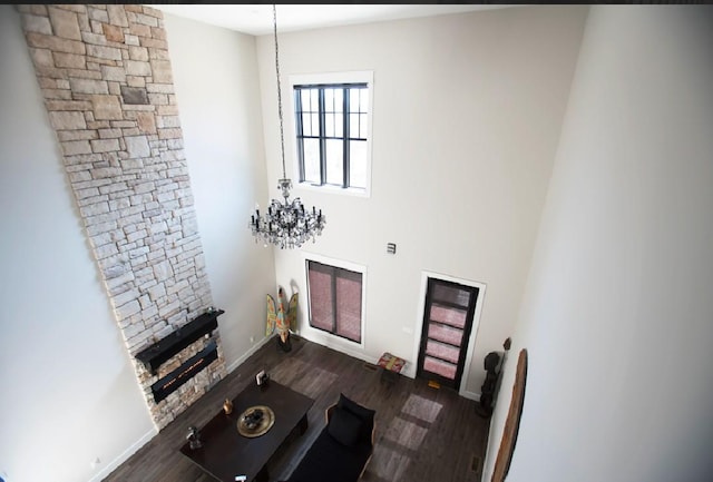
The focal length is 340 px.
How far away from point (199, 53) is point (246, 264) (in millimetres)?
3516

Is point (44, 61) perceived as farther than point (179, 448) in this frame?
No

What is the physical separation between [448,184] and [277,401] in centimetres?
422

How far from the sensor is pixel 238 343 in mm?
6648

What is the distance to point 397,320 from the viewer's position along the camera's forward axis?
20.1 ft

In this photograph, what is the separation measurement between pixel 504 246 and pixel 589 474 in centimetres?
379

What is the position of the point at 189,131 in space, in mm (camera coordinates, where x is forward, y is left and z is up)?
(5043, 2468, 1618)

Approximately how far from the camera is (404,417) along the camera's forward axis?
5.59 metres

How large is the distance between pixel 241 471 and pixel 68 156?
13.9 feet

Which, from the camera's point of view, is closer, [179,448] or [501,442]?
[501,442]

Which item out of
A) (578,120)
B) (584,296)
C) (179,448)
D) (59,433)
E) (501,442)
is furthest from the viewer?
(179,448)

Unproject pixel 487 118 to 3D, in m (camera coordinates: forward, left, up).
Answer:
(4.46, -1.71, 1.60)

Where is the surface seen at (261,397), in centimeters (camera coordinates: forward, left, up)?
(538, 151, -248)

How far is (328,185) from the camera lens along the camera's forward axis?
614 centimetres

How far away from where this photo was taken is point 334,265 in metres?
6.41

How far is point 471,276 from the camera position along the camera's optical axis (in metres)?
5.23

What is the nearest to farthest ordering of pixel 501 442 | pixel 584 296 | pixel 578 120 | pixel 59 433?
1. pixel 584 296
2. pixel 578 120
3. pixel 501 442
4. pixel 59 433

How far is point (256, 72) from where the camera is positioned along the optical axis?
5875 millimetres

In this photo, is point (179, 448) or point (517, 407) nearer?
point (517, 407)

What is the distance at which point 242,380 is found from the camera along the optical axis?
6.36m

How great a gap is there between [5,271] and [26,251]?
0.25 meters

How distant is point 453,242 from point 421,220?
59cm

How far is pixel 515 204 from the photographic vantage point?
4.61 m
